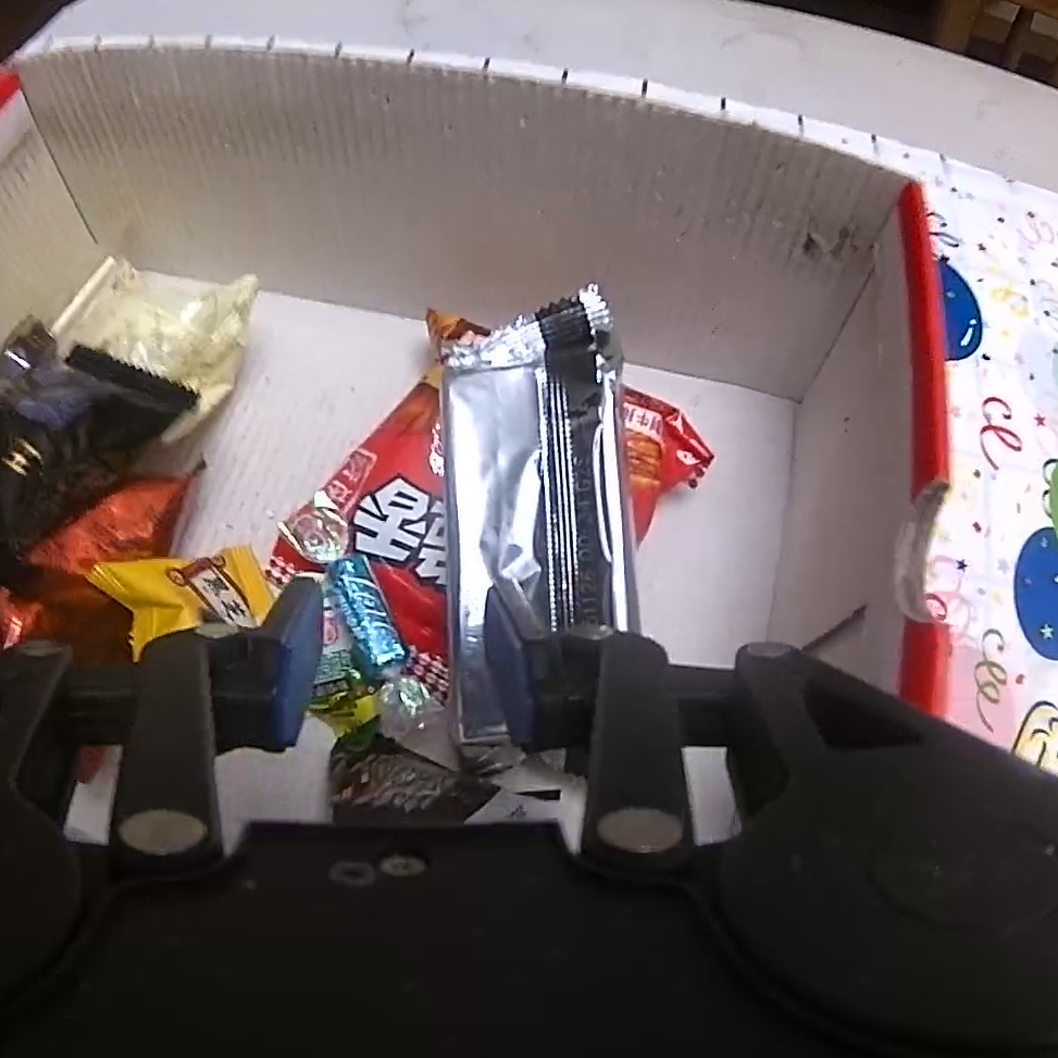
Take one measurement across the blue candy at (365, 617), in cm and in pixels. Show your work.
Real size ≈ 3.5 cm
Opposite edges: (340, 559), (391, 676)
Size in pixels = √((391 - 340)² + (676 - 559)²) = 128 px
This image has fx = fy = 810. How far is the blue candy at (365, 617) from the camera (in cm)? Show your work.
Distance = focal length · real size / size in pixels = 810 · 3.5 / 128 = 22.1 cm
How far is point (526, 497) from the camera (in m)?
0.200
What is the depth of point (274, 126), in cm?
23.4
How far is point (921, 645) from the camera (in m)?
0.120
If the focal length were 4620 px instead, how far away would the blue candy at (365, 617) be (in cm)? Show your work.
Distance = focal length · real size / size in pixels = 4620 · 3.5 / 128 = 126.3 cm
